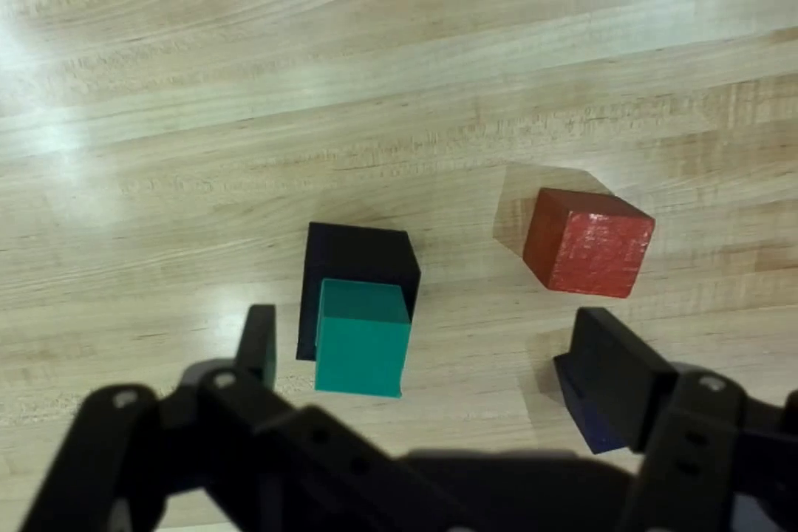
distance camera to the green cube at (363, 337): 27.0 centimeters
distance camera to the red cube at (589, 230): 30.9 centimeters
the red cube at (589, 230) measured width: 6.8 centimeters
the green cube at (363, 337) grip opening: 4.5 centimeters
